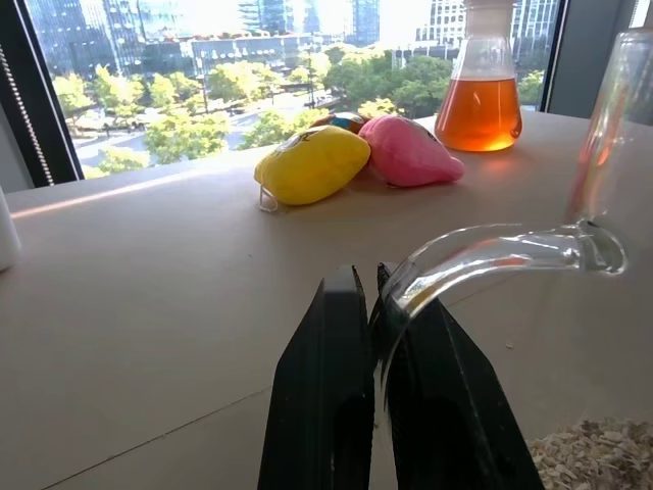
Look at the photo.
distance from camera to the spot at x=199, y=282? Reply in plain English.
Roughly 9.9 in.
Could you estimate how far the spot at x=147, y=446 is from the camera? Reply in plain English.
About 5.8 in from the camera.
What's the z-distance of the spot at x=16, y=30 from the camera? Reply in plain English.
The depth is 21.5 in.
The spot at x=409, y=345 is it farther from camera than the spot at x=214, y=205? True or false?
false
